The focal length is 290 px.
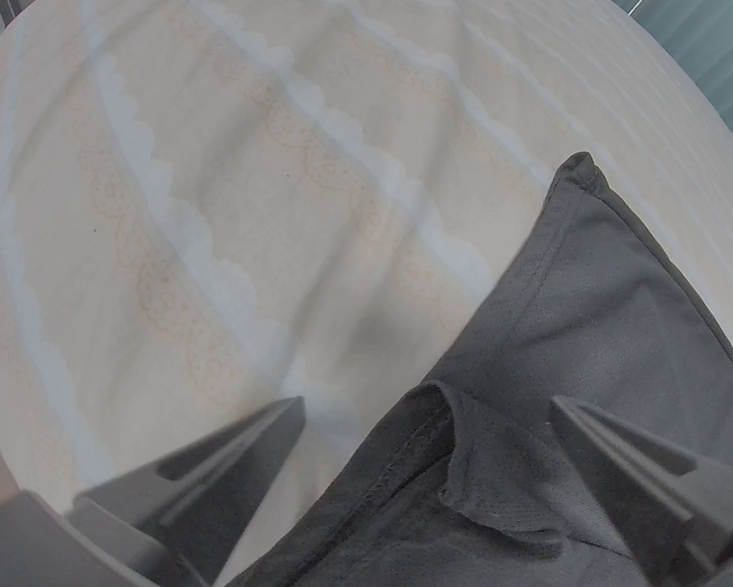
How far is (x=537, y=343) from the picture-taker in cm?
10.2

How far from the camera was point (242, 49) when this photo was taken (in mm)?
123

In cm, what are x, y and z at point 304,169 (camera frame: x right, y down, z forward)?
(-2.6, -4.9, 11.2)

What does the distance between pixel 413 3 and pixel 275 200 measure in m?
0.209

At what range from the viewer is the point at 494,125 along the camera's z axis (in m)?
0.135

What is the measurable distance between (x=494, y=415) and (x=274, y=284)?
9.0 cm

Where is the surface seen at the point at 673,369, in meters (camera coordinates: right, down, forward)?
(0.172, 0.051, 0.107)

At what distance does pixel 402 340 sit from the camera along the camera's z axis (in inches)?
4.00

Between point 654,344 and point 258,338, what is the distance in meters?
0.190

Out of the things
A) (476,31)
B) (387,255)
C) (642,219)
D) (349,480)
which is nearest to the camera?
(349,480)

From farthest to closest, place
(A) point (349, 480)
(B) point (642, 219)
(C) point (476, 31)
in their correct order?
(C) point (476, 31)
(B) point (642, 219)
(A) point (349, 480)

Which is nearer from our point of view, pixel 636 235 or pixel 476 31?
pixel 636 235

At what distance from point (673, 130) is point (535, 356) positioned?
39.0 cm

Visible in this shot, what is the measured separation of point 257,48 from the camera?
124 millimetres

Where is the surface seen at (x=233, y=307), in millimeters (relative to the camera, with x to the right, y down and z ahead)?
(-45, 5, 96)

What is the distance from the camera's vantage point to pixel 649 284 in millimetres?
117

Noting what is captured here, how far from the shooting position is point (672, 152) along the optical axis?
0.579 ft

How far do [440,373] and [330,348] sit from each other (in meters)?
0.039

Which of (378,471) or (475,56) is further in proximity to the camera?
(475,56)

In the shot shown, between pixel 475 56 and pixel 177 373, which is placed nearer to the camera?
pixel 177 373

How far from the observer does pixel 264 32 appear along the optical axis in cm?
12.8

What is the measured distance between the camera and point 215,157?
0.107 m
